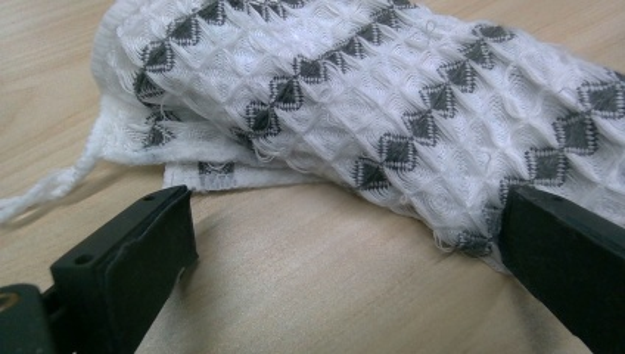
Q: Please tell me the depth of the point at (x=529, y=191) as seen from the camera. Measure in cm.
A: 8.2 centimeters
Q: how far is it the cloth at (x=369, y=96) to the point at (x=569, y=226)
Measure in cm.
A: 6.2 centimeters
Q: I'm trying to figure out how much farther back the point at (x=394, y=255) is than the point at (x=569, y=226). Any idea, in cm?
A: 3.6 centimeters
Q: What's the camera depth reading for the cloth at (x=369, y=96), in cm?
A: 10.1 centimeters
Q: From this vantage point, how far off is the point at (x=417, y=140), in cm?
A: 10.0 centimeters
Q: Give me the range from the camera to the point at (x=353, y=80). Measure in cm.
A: 10.2 centimeters
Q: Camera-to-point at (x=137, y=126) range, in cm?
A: 11.0 centimeters
